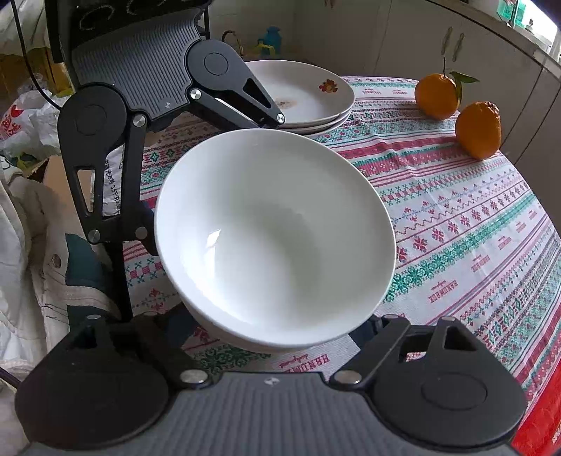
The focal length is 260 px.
Q1. what is the distance from camera to the point at 350,37 minus the distance to the point at 156,307
A rough figure will do.
A1. 88 cm.

Q2. How far is the point at 202,278 from me, looking through this camera? A rough figure will do.
A2. 11 cm.

Q3. From the camera's point of view, which is nearer: the point at 278,223 or the point at 366,313?
A3. The point at 366,313.

